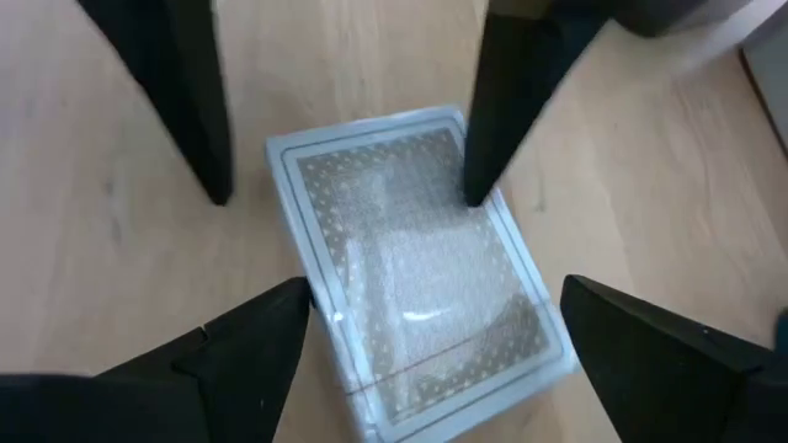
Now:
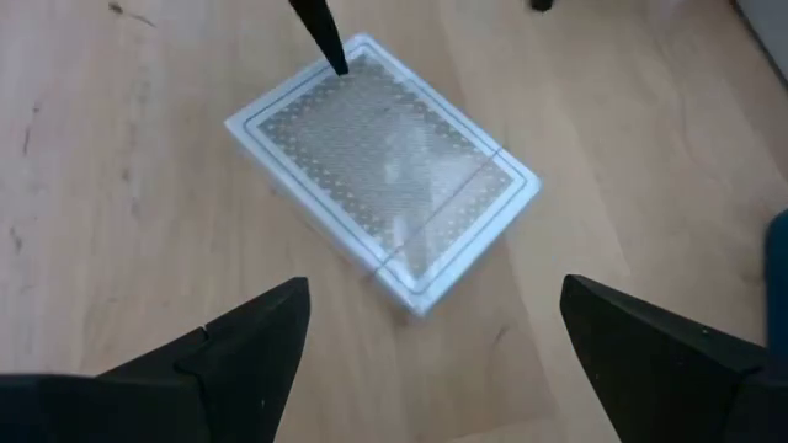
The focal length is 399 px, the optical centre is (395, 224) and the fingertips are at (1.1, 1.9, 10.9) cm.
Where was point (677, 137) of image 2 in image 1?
[701, 215]
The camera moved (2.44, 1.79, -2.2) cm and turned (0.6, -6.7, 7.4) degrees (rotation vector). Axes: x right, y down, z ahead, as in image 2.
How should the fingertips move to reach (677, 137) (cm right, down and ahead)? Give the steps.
Match in image 1: (701, 215)
Lens distortion: small
Without the rotation = (701, 215) rotated by (-0.6, 6.7, -7.4) degrees = (778, 172)
Shift in x = 778 - 677 = 101 px
Pixels from centre = 778 - 395 = 383 px
Depth = (focal length * move right - pixels from centre * move ahead) / shift = (399 * 2.44 - 383 * (-2.2)) / 101 = (973.56 - (-842.6)) / 101 = 1816.16 / 101 = 18.0 cm
Right of the camera ≈ 12.9 cm
Down from the camera ≈ -4.0 cm
From the fingertips = (right, down, depth) - fingertips = (12.9, -4.0, 18.0) - (1.1, 1.9, 10.9) = (11.8, -5.9, 7.1) cm
Would closing now pinch that exact spot? no
